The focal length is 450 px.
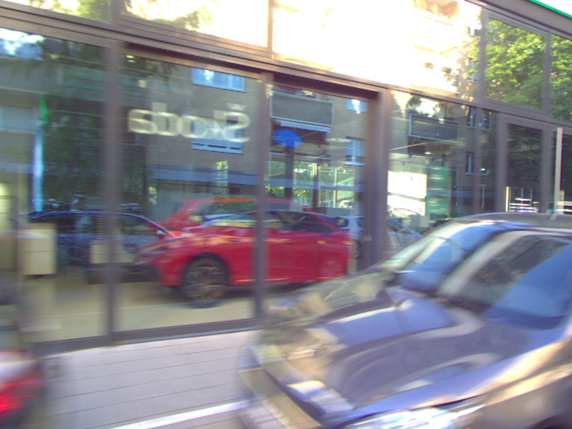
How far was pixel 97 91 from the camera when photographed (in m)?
4.62

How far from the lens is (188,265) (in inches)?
282

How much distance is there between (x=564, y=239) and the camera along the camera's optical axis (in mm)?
2652

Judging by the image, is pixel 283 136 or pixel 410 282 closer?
pixel 410 282

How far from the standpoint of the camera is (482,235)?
12.0 feet

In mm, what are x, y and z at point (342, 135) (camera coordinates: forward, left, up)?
(23774, -3020, 4009)

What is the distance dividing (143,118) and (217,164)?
3.72 m

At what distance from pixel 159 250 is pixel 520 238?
5466 mm

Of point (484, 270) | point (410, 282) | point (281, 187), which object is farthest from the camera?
point (281, 187)

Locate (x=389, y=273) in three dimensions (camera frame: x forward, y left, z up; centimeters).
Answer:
(298, -70, -38)

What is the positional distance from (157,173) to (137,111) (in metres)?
4.65

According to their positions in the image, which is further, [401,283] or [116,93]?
[116,93]

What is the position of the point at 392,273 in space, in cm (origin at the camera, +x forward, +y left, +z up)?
(299, -72, -38)

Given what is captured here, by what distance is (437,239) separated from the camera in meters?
3.31

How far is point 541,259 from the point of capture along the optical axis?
4174 millimetres

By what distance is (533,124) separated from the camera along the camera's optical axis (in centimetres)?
745

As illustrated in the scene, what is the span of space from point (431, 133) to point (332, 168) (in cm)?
650

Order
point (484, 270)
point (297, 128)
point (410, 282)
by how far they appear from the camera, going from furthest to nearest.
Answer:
point (297, 128), point (484, 270), point (410, 282)

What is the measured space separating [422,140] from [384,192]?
22.7 meters

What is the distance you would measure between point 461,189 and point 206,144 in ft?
49.2

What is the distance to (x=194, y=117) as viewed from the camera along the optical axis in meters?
20.5

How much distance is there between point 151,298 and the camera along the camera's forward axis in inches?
277

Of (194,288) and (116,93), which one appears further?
(194,288)
